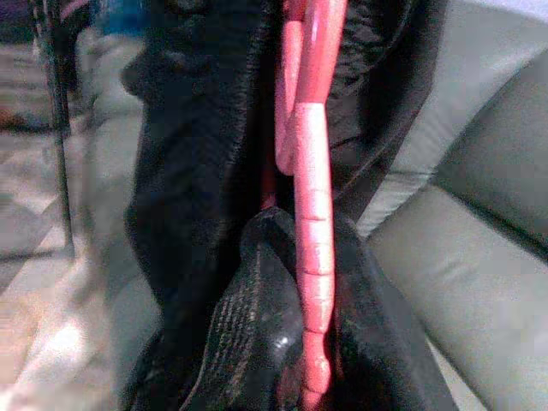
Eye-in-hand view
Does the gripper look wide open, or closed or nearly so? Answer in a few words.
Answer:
Closed or nearly closed
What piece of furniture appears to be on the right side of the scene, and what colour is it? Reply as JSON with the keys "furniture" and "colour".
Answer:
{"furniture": "sofa", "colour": "grey"}
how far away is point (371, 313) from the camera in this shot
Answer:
Depth: 2.3 in.
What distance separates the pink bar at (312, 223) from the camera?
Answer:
The camera is 2.5 in from the pink bar at (312, 223).
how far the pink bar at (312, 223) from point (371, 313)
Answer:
Looks like 0.7 in.
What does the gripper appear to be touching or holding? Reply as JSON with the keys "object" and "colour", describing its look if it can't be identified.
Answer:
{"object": "thin, shiny bar-like item", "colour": "pink"}
